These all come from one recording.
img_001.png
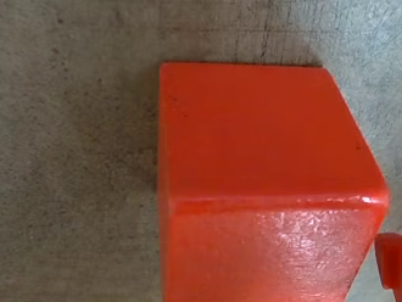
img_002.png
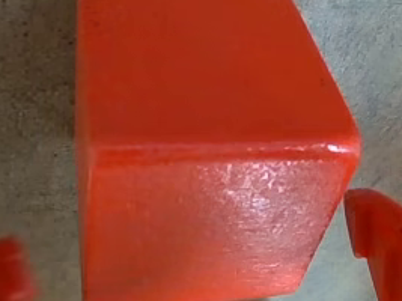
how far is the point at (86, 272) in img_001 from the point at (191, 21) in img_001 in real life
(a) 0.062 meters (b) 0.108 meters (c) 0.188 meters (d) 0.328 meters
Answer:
a
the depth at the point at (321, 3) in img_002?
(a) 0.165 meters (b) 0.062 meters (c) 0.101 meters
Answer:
a
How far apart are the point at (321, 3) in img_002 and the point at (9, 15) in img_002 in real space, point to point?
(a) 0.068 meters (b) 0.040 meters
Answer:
b
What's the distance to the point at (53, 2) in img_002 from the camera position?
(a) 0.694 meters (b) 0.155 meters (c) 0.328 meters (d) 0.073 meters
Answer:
b
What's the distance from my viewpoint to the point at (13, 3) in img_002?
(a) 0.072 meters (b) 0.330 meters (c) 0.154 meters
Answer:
c
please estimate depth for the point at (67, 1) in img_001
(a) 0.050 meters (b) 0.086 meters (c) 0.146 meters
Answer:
c
